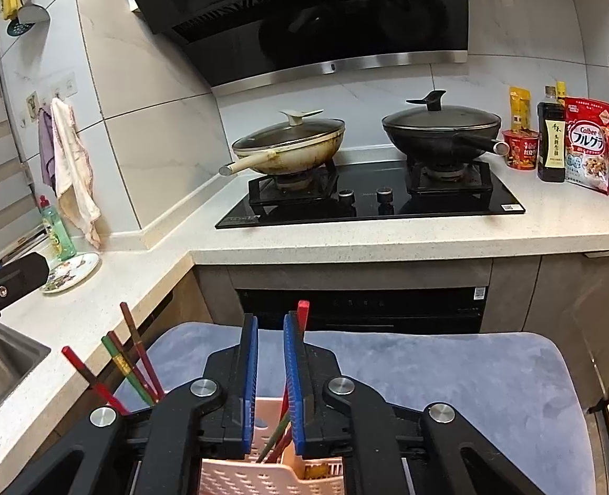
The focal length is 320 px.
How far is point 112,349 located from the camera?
23.7 centimetres

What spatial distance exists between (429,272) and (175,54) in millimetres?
981

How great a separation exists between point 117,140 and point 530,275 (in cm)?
100.0

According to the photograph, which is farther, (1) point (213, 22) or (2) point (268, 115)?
(2) point (268, 115)

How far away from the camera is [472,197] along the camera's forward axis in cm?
70.7

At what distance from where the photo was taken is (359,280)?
68.1cm

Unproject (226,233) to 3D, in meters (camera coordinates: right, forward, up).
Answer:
(-0.190, 0.783, 0.034)

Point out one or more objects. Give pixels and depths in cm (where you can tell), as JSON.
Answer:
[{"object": "basket", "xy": [273, 485], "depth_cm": 22.0}, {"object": "red chopstick", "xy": [302, 311]}]

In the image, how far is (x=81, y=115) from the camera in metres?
0.63

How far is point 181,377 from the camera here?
0.46 metres

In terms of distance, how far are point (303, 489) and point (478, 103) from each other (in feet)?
3.78

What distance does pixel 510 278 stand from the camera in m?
0.59

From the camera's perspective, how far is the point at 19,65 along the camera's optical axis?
0.58 m

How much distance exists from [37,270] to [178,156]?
87.6 cm

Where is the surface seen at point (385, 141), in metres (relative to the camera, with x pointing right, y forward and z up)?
(0.291, 1.077, 0.367)

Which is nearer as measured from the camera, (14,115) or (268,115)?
(14,115)

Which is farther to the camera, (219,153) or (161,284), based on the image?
(219,153)

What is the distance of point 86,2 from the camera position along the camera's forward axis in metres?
0.50
